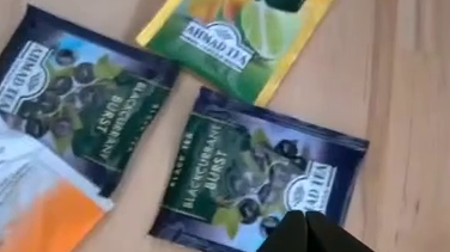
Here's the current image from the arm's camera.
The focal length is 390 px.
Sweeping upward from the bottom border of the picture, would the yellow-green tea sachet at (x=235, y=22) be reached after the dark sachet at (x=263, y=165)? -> yes
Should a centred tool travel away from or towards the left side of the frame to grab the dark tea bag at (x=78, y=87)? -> towards
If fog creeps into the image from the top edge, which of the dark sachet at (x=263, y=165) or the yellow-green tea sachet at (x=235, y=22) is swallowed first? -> the yellow-green tea sachet
